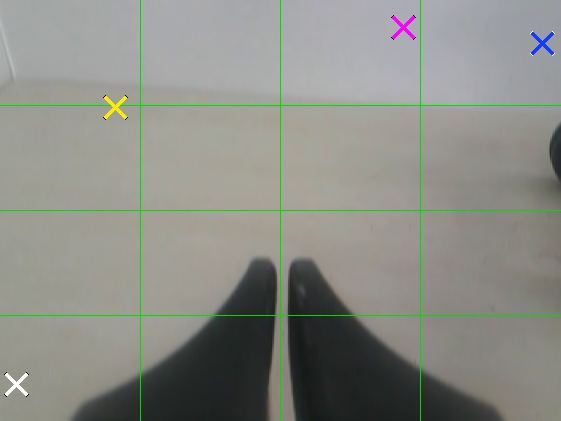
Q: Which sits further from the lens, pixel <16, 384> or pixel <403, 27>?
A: pixel <403, 27>
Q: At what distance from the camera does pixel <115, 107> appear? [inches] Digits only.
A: 24.7
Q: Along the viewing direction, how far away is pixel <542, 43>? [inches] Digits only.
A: 23.3
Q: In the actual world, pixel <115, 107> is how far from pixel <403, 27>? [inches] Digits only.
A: 15.0
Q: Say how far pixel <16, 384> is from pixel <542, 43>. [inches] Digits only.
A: 25.3
